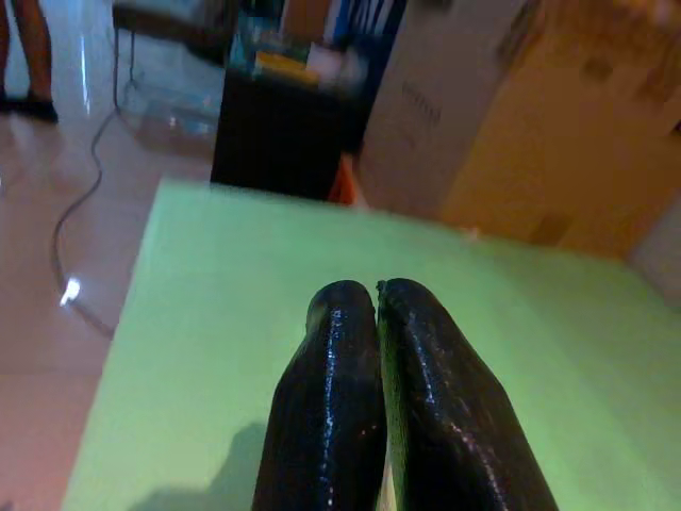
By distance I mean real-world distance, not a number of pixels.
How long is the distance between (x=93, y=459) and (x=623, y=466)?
12.64 inches

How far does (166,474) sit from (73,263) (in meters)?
0.916

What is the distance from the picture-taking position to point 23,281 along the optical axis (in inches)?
34.71

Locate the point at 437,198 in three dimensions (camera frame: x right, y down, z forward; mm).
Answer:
(115, -61, 508)

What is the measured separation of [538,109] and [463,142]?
0.267 feet

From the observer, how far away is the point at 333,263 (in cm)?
38.0

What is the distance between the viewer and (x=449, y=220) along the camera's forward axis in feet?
1.684

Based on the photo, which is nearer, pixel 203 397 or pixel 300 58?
pixel 203 397

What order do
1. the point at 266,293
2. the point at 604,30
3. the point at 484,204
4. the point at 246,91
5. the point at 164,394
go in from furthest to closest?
the point at 246,91 → the point at 484,204 → the point at 604,30 → the point at 266,293 → the point at 164,394

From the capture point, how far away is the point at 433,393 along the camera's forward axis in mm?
62

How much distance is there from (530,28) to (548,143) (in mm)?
125

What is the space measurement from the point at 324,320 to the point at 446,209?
1.478 feet

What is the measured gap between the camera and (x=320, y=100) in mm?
799

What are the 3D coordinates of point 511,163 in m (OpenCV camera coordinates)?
(0.191, -0.098, 0.481)

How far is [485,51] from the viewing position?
0.462 m

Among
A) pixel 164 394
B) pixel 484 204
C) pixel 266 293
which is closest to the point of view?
pixel 164 394

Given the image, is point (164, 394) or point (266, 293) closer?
point (164, 394)

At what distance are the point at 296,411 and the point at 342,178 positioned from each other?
78.3 cm

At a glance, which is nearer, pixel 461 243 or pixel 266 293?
pixel 266 293

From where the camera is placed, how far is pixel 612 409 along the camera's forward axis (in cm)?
33.7

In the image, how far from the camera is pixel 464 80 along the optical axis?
493mm

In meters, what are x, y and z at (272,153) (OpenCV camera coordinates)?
(-0.130, -0.188, 0.835)

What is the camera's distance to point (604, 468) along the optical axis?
0.282m
